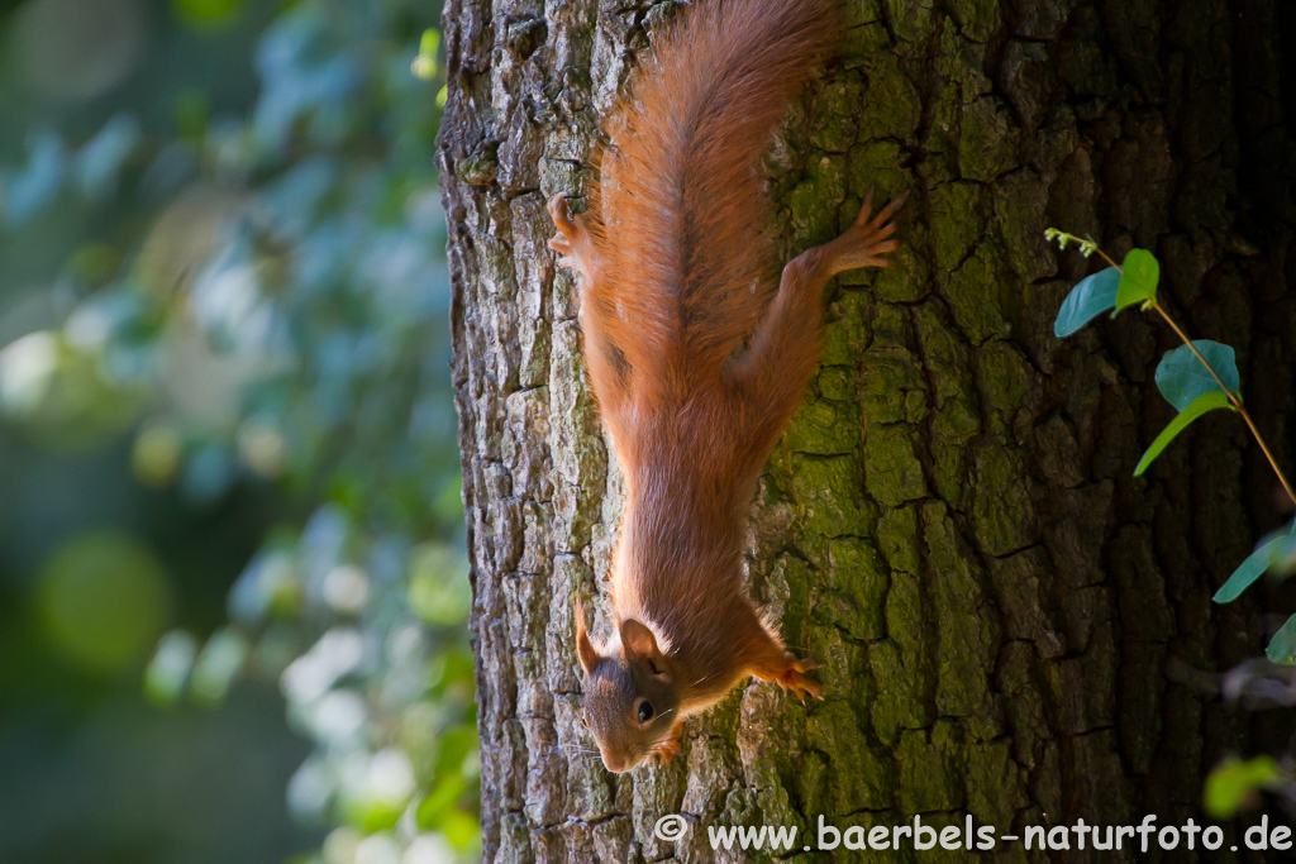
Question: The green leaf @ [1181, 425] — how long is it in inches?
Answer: 2 inches

